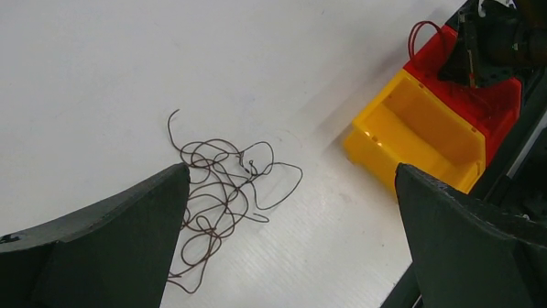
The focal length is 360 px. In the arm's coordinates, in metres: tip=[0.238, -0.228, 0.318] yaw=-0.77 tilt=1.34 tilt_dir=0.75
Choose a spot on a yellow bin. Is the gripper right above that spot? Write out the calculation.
Yellow bin: at (408, 126)
Where the gripper would land: (243, 257)
Gap right in the image ≈ 0.233 m
Gap up in the image ≈ 0.189 m
Image right, in the arm's axes = (cos(yaw), sin(yaw)) = (cos(-0.77), sin(-0.77)) = (0.718, -0.696)
Image up, in the arm's axes = (-sin(yaw), cos(yaw)) = (0.696, 0.718)
Move = gap right × image right + gap up × image up = 0.233 × (0.718, -0.696) + 0.189 × (0.696, 0.718) = (0.299, -0.026) m
Target = tip + move = (0.238, -0.228) + (0.299, -0.026) = (0.537, -0.254) m
Distance to move = √(0.299² + (-0.026)²) = 0.300 m
Lined up (within 0.02 m)? 0.300 ≥ 0.02, so no
